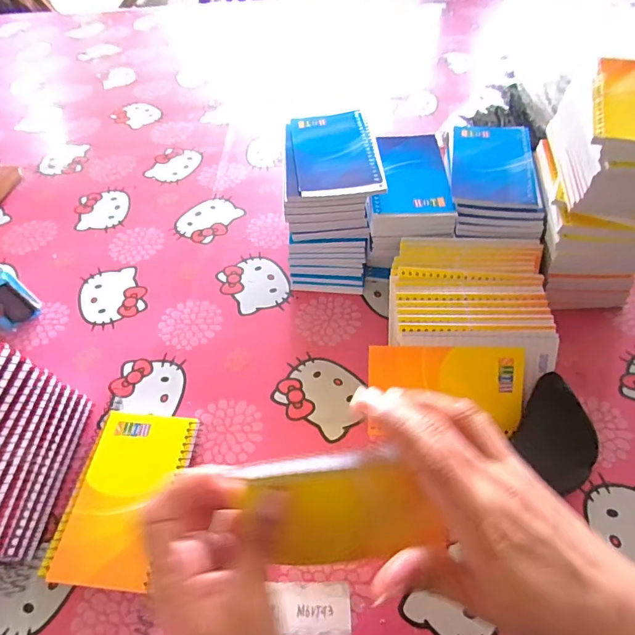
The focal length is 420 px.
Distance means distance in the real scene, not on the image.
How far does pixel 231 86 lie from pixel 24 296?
51.5 cm

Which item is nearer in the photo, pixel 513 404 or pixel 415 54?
pixel 513 404

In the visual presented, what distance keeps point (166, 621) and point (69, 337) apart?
34.4 centimetres

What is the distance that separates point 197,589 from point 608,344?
41.2cm

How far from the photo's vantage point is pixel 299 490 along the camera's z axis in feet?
0.704

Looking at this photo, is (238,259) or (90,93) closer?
(238,259)

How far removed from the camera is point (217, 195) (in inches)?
22.38

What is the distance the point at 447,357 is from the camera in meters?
0.358

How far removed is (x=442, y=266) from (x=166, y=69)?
28.08 inches

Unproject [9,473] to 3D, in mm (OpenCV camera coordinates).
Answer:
(-222, 112, 300)

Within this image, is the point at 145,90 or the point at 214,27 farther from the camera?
the point at 214,27

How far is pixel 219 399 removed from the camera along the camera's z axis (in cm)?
39.6

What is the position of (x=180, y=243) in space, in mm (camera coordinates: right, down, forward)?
(-171, -92, 519)

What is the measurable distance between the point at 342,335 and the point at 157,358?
0.191m

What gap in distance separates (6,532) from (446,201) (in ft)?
1.487

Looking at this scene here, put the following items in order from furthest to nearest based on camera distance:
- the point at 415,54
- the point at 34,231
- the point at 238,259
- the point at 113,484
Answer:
the point at 415,54 → the point at 34,231 → the point at 238,259 → the point at 113,484

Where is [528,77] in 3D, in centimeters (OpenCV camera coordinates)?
(25.6, -29.2, 50.7)

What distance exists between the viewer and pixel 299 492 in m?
0.215

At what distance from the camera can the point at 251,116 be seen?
680mm

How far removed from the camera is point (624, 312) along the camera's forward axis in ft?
1.405

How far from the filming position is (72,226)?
1.802 feet

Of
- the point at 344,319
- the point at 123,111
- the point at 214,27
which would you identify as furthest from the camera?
the point at 214,27

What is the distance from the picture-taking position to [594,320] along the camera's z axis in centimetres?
42.3
